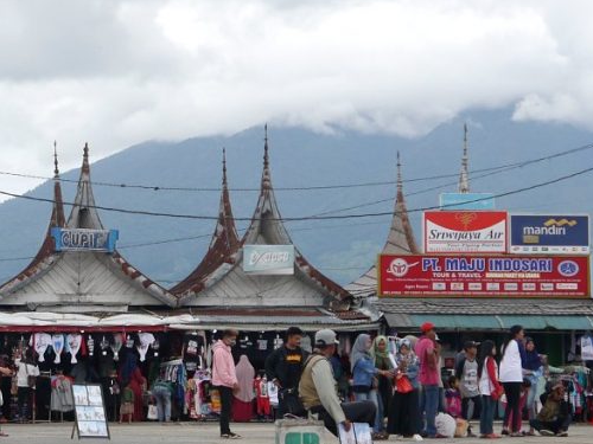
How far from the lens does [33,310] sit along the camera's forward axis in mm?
34861

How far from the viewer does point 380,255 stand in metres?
33.1

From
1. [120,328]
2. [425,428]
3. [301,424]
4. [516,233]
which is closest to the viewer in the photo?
[301,424]

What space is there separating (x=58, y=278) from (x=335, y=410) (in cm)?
2405

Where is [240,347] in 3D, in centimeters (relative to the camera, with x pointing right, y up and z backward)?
(-136, -305, -3207)

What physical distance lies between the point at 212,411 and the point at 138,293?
6.76 metres

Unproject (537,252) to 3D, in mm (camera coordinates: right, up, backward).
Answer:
(6325, -821, -35437)

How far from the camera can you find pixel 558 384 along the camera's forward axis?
81.2 feet

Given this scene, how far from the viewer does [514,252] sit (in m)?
35.2

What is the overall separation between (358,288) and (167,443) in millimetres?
20357

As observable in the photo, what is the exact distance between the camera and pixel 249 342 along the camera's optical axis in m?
32.1

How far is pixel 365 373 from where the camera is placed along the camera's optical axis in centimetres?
2122

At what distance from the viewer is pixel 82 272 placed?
36.5 meters

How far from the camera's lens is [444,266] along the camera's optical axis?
34022 mm

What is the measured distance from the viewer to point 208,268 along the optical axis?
4048cm

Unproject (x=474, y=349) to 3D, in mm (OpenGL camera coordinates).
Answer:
(3349, -2415, -25195)

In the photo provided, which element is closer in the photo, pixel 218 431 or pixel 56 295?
pixel 218 431

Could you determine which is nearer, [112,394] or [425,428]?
[425,428]

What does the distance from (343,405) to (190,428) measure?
1423cm

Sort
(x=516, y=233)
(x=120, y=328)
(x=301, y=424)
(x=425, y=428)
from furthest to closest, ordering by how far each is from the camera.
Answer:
(x=516, y=233), (x=120, y=328), (x=425, y=428), (x=301, y=424)

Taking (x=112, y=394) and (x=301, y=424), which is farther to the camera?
(x=112, y=394)

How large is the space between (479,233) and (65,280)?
11284mm

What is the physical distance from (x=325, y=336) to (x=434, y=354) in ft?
28.6
